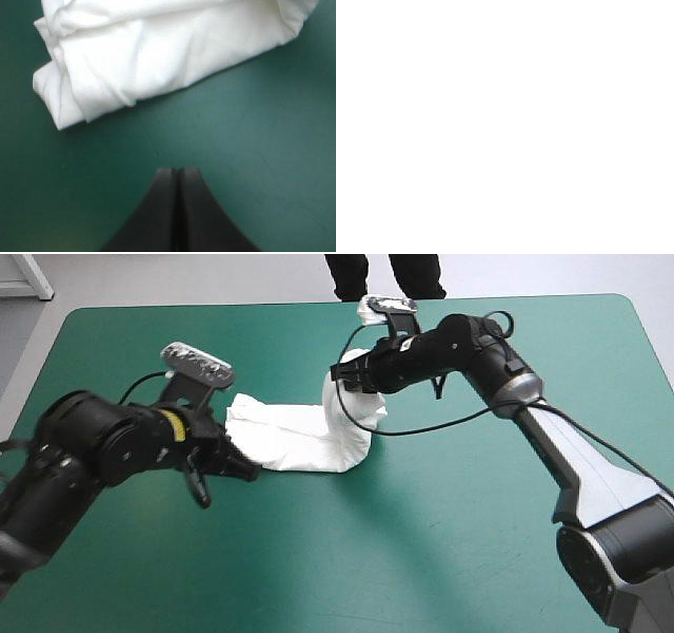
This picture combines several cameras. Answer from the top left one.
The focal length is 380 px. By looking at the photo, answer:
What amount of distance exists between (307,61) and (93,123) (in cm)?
21.2

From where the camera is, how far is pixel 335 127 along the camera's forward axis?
0.340 m

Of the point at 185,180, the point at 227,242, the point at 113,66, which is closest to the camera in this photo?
the point at 227,242

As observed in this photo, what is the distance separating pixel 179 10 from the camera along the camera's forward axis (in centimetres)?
34.9

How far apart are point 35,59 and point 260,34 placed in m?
0.225

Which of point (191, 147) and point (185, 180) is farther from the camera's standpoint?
point (191, 147)

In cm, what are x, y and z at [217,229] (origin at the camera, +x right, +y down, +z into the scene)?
(1.1, 2.2, 8.3)

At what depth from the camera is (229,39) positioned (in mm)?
353

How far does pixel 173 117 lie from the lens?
358 mm

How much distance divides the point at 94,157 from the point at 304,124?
0.647 feet

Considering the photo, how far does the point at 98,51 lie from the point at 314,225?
24.2 centimetres

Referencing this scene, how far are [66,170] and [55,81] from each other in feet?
0.275

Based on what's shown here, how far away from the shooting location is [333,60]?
0.348 m

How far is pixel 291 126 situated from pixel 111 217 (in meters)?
0.184

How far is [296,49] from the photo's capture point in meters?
0.354

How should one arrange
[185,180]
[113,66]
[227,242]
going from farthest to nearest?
[113,66], [185,180], [227,242]

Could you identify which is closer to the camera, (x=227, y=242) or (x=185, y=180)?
(x=227, y=242)

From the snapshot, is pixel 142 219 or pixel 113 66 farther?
pixel 113 66

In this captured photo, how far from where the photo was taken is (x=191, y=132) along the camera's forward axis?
0.354 m

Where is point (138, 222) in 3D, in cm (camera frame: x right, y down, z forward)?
(-0.6, 2.1, 8.6)

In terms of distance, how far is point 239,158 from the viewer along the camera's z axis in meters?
0.345

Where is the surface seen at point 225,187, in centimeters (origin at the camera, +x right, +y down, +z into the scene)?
(5.1, 5.5, 34.3)

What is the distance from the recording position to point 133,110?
363mm
